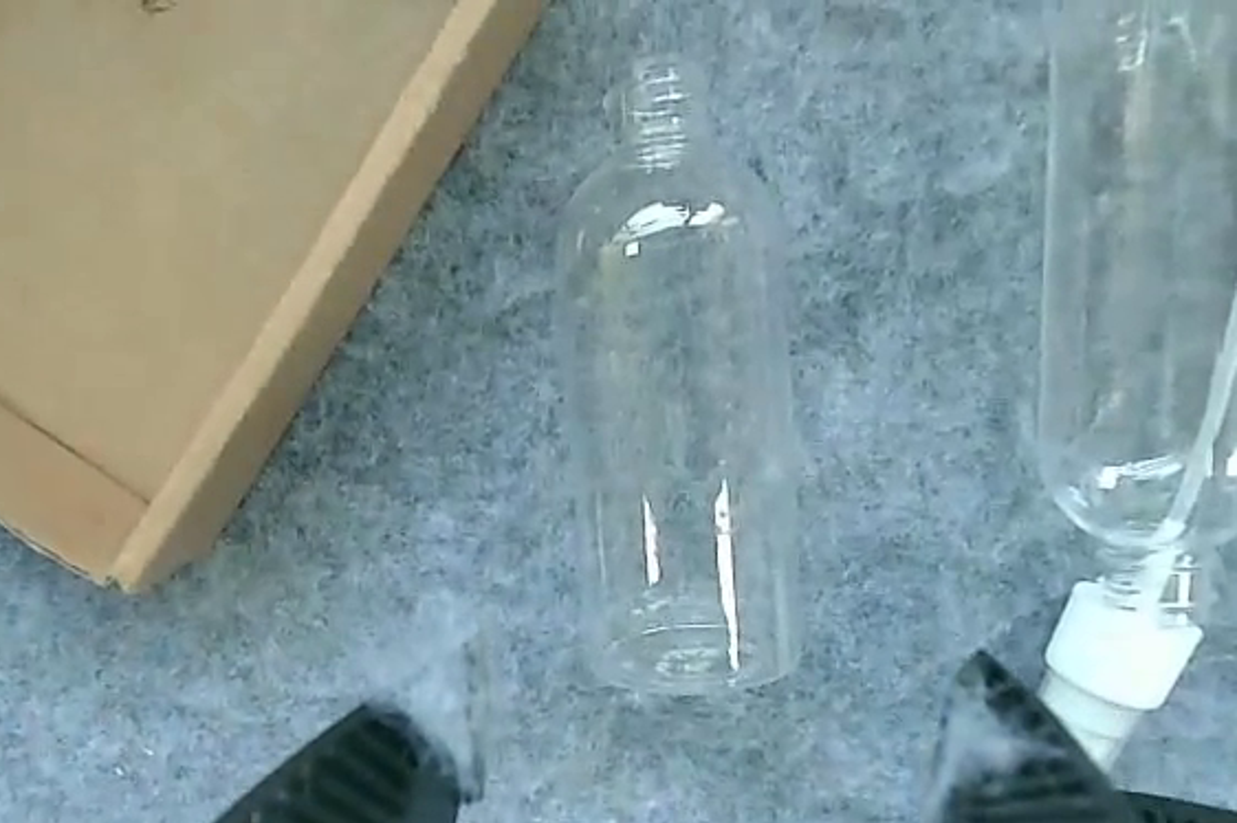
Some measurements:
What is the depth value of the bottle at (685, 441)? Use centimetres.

20.7 cm

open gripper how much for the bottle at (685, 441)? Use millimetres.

46 mm

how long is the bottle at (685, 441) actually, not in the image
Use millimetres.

131 mm

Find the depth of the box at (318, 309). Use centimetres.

17.5 cm

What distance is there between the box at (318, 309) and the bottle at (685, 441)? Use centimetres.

7.9 cm

